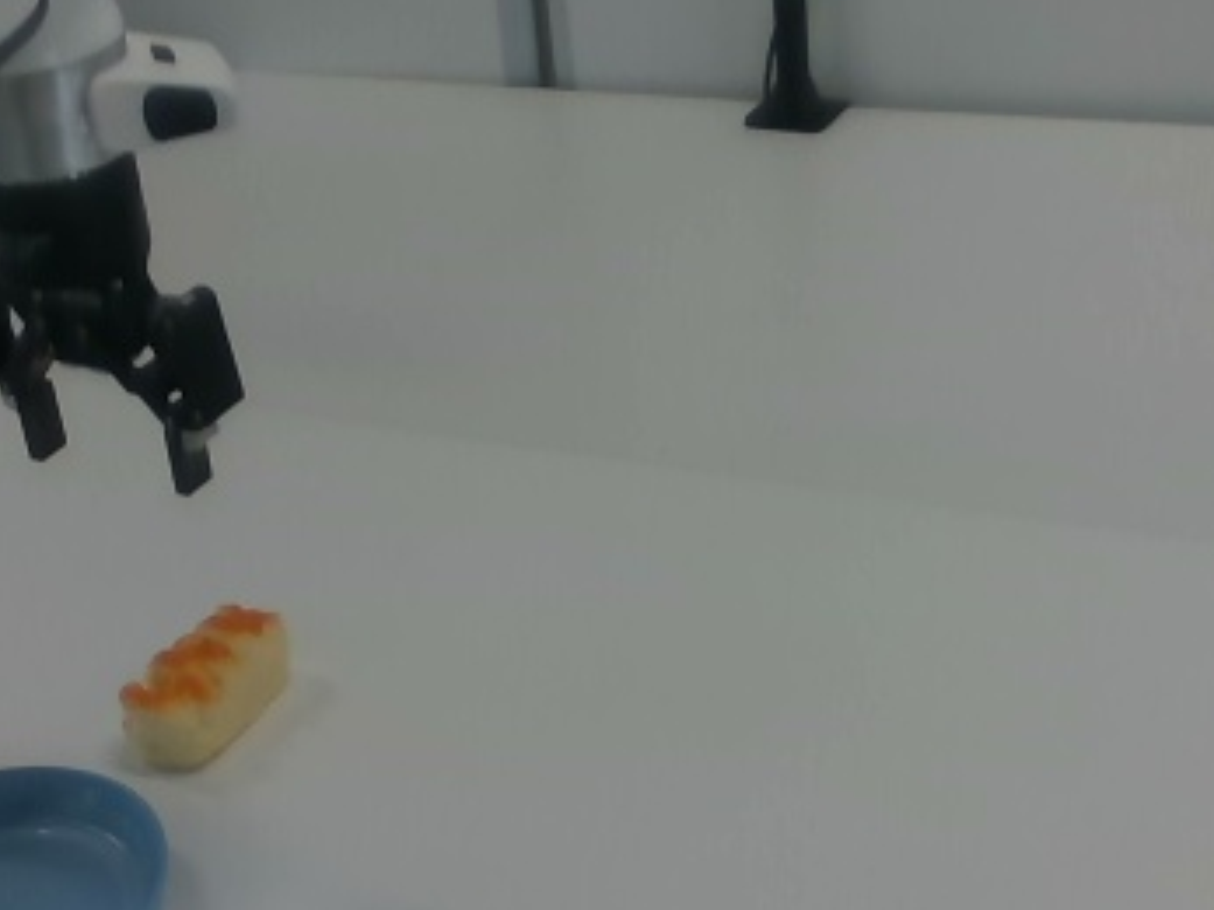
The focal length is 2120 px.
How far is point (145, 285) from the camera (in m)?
0.974
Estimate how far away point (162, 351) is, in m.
1.001
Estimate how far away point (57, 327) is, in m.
0.996
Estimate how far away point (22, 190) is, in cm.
94.6
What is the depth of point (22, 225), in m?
0.935
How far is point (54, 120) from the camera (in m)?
0.904
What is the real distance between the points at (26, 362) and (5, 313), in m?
0.040
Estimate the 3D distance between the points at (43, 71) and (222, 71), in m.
0.083
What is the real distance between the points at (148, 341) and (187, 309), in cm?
5.5
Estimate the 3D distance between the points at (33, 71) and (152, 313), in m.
0.126
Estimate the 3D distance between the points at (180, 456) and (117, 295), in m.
0.084
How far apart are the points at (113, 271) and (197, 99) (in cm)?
8.7
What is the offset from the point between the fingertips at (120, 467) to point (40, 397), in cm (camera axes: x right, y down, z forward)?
-4.0, -3.5, 0.4
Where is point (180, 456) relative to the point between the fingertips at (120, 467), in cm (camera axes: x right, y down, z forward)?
3.5, -0.3, -4.2
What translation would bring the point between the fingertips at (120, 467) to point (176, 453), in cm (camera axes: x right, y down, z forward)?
3.4, -0.5, -4.3
